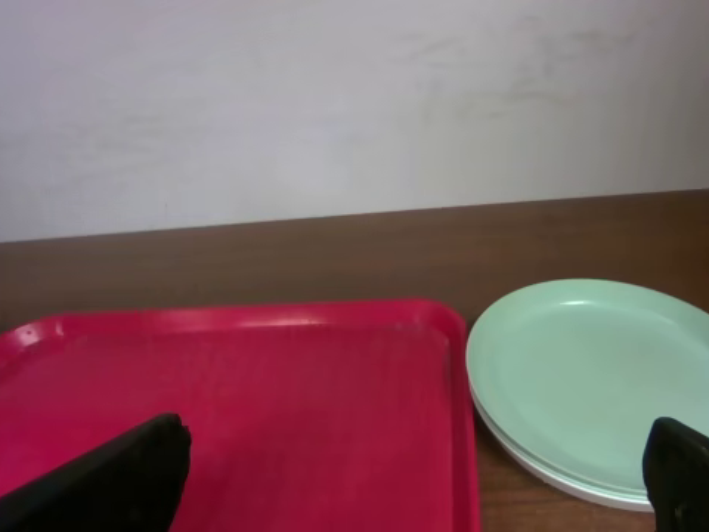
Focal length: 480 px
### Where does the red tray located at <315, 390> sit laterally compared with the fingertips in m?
0.073 m left

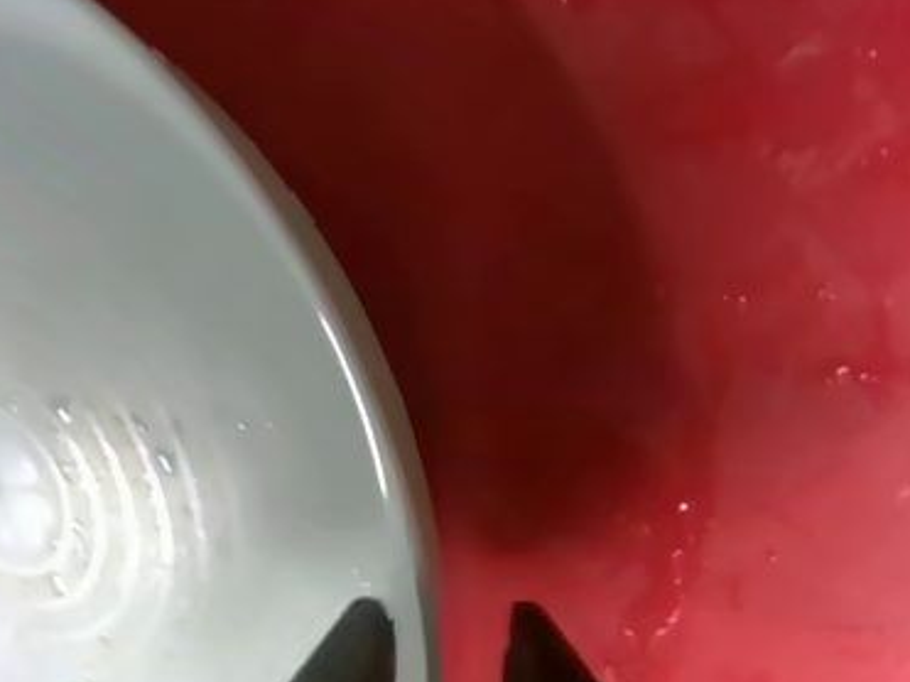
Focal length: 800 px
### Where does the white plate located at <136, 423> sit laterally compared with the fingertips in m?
0.049 m left

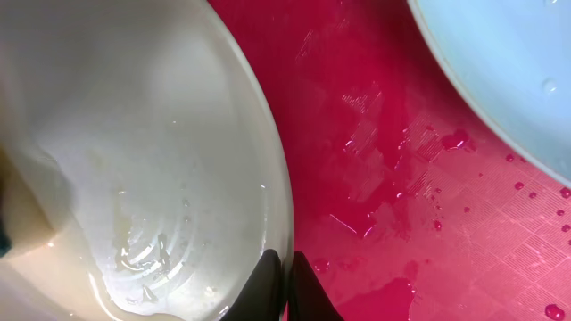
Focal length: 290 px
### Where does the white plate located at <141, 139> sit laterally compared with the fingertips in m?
0.052 m left

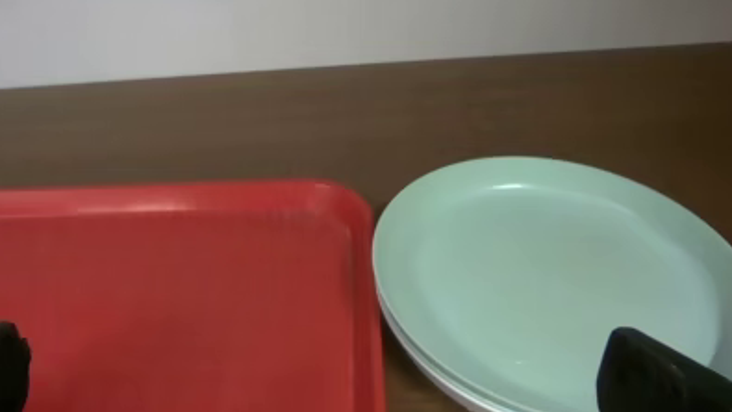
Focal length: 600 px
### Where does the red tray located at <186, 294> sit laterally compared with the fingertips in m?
0.073 m left

